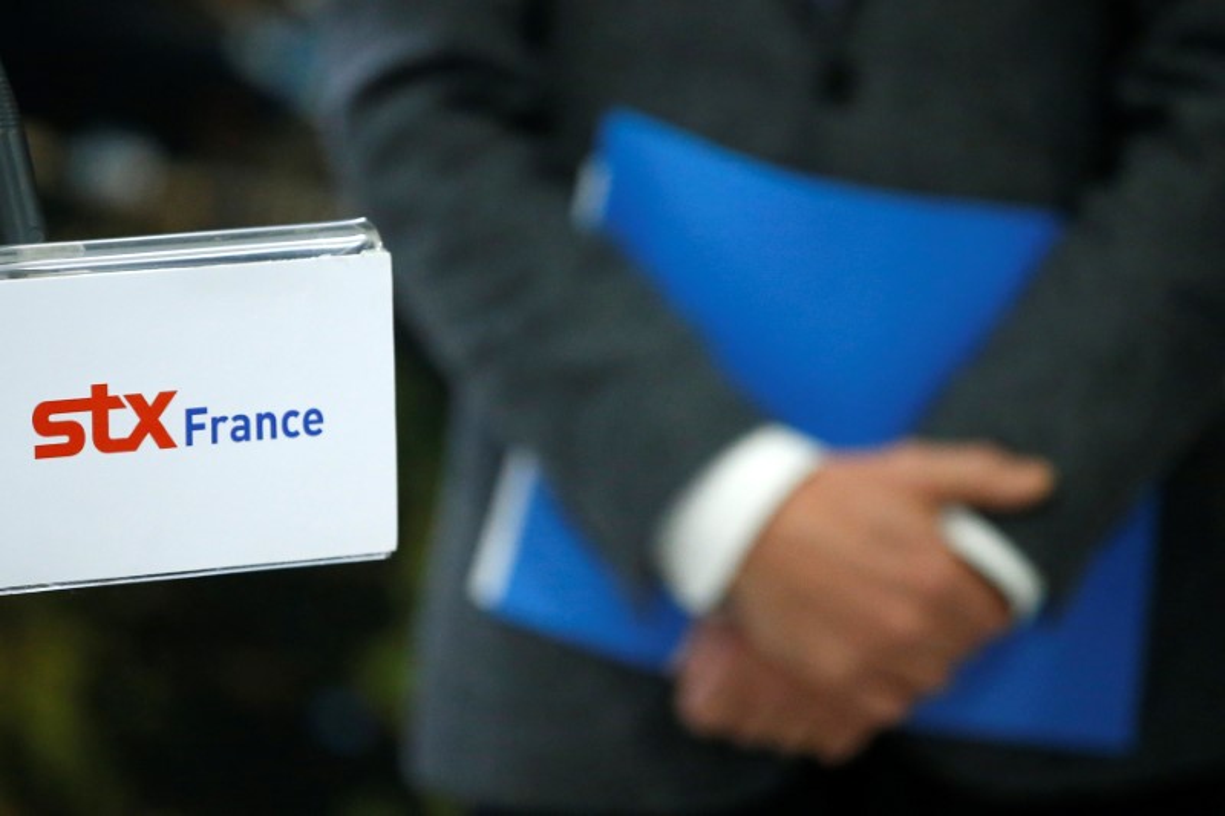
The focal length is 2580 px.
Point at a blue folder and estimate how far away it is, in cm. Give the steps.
Location: (839, 381)
Edge pixels: (601, 133), (1129, 744)
Apparent size = sqrt((1129 - 601)**2 + (744 - 133)**2) = 808 px
Real size ~ 34.0 cm
Distance = focal length * real size / apparent size = 2580 * 34.0 / 808 = 108.6 cm
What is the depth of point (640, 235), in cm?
109.3
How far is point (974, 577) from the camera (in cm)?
104.7
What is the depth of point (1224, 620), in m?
1.111
